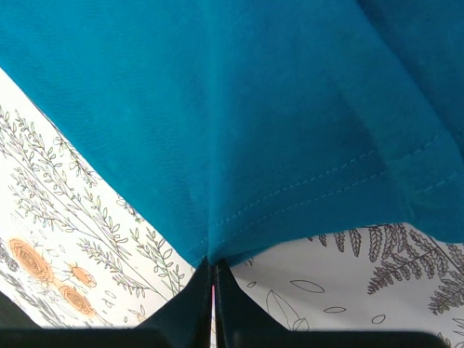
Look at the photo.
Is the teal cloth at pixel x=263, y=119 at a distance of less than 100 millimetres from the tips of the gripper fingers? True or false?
true
